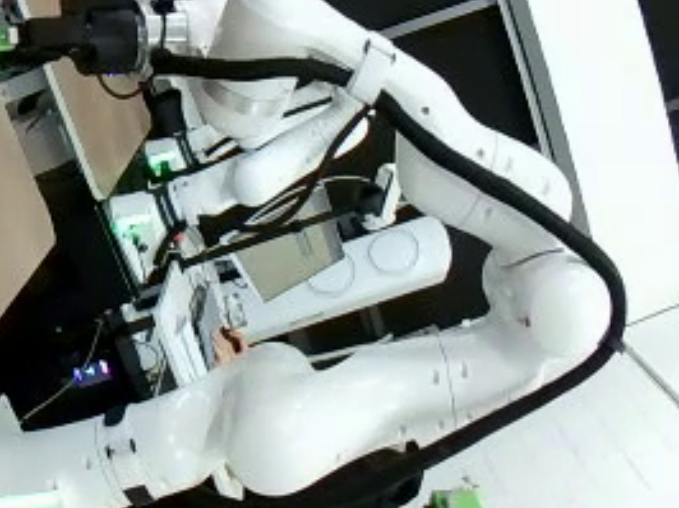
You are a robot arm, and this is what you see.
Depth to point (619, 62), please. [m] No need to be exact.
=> 4.7
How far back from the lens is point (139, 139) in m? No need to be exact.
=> 2.7
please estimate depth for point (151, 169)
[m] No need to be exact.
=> 2.5
